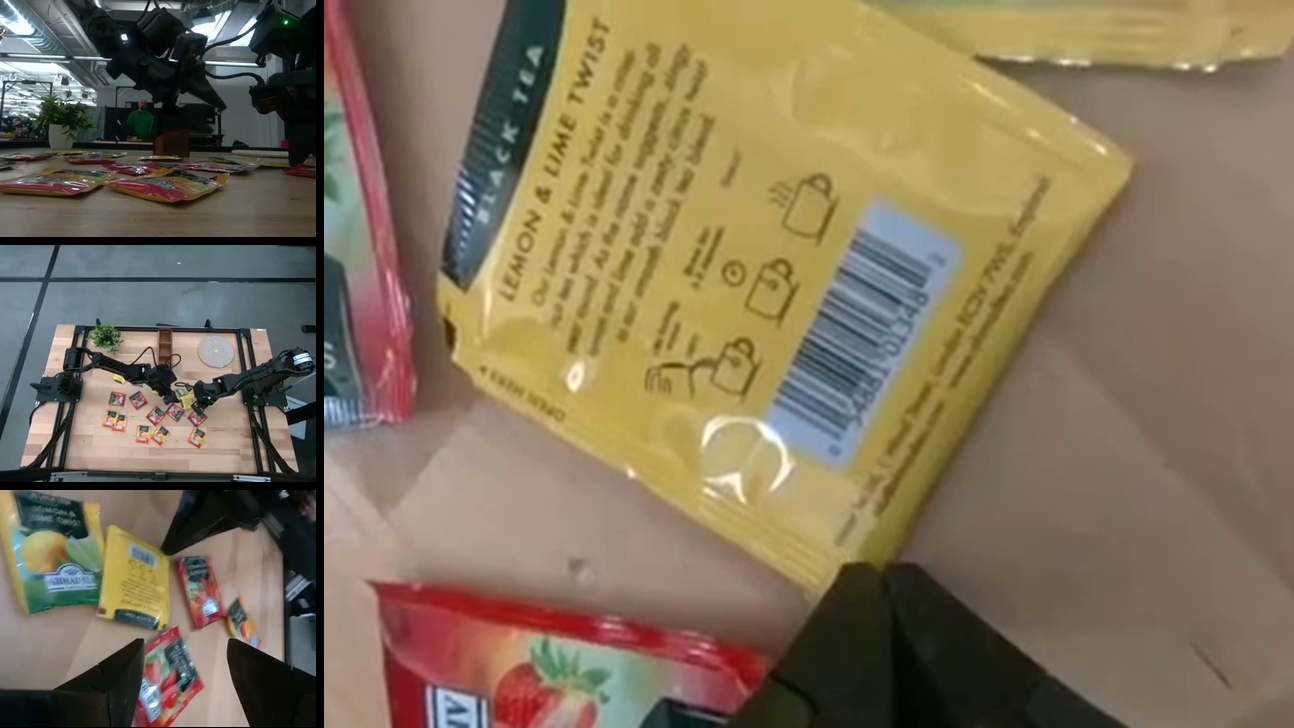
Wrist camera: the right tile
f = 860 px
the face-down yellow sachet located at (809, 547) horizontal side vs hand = left
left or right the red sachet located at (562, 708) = left
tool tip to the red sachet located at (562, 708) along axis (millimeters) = 12
